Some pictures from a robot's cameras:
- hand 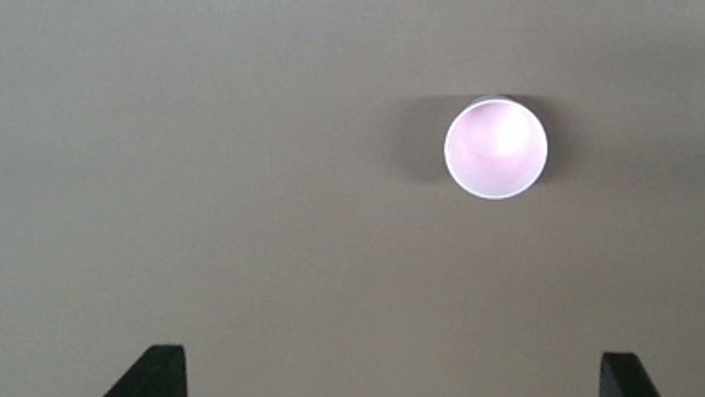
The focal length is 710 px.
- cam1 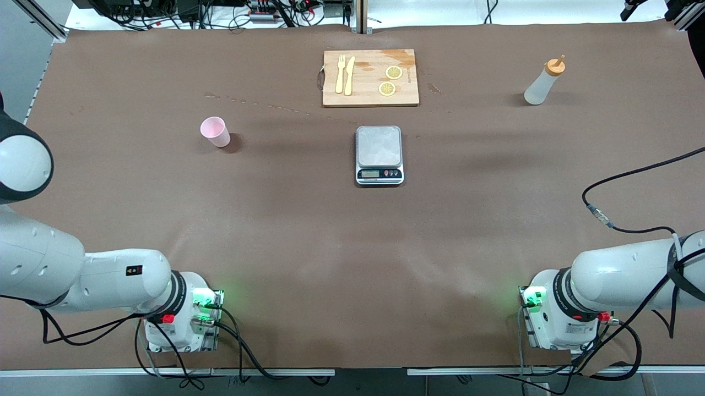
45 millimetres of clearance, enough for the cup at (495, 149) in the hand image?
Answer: Nope.
